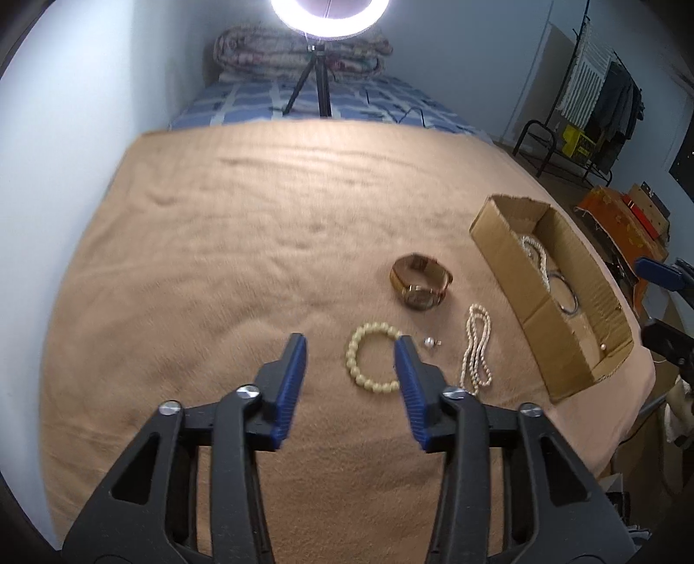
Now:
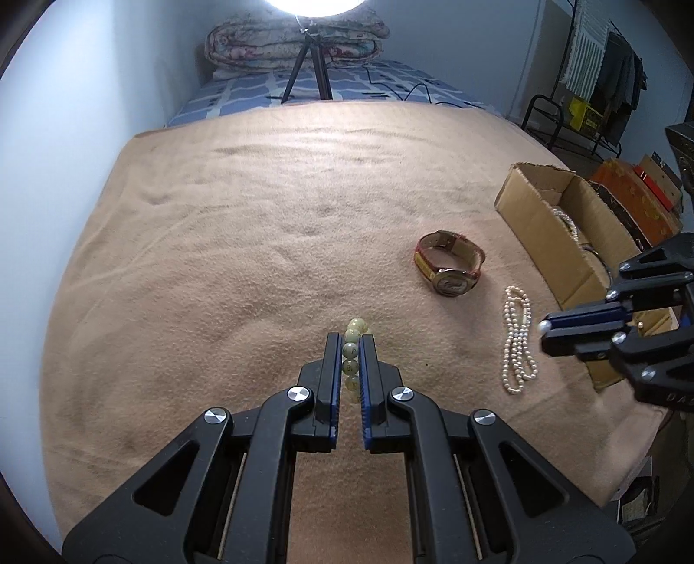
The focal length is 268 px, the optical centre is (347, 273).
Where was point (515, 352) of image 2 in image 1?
[472, 362]
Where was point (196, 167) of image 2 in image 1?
[201, 174]
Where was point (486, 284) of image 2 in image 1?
[452, 302]
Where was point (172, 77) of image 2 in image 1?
[180, 77]
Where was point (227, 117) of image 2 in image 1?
[231, 126]
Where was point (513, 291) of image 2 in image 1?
[476, 309]
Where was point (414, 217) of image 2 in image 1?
[394, 239]
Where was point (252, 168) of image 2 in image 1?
[253, 182]
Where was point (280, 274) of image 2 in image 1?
[275, 281]
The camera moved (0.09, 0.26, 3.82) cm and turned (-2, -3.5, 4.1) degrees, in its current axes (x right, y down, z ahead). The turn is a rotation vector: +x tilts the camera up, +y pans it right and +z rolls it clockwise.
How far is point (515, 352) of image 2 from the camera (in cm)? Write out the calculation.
In image 1: (472, 362)
Lens distortion: too large to triangulate
Estimated depth ≈ 17.4 cm
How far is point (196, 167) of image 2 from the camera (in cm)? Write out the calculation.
In image 1: (201, 174)
Lens distortion: too large to triangulate
Estimated depth ≈ 30.5 cm
